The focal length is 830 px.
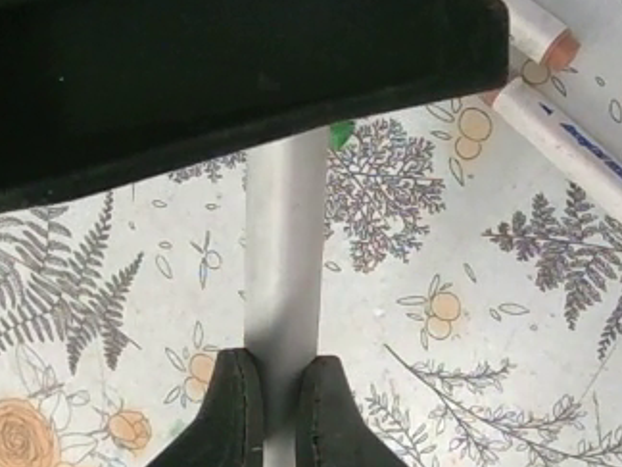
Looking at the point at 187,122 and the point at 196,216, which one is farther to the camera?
the point at 196,216

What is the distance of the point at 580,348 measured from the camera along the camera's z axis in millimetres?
264

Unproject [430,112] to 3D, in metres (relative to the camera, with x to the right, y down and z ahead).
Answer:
(0.039, -0.039, 0.272)

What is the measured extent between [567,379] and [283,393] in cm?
17.4

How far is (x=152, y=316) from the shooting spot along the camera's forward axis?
12.45 inches

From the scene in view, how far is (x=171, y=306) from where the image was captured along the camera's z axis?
31.3 centimetres

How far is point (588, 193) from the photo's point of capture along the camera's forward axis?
254 mm

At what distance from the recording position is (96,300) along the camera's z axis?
0.324m

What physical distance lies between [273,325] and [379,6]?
52mm

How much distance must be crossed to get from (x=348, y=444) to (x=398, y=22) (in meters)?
0.058

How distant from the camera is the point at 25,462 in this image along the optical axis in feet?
1.134

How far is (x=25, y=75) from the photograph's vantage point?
104 millimetres

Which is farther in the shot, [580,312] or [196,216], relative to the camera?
[196,216]

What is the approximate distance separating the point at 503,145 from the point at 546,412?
0.087 m

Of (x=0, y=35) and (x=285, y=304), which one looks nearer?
(x=0, y=35)

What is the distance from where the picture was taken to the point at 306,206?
0.128 metres

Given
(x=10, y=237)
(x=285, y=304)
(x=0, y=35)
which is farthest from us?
(x=10, y=237)

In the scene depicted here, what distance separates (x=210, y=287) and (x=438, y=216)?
8.9 cm

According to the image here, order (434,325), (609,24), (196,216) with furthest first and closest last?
1. (196,216)
2. (434,325)
3. (609,24)

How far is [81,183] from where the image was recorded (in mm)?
102

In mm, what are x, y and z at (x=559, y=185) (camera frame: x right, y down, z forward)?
(77, -15, 261)

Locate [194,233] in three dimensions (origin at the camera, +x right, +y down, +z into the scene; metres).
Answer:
(-0.043, 0.000, 0.306)

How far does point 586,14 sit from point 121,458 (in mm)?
235
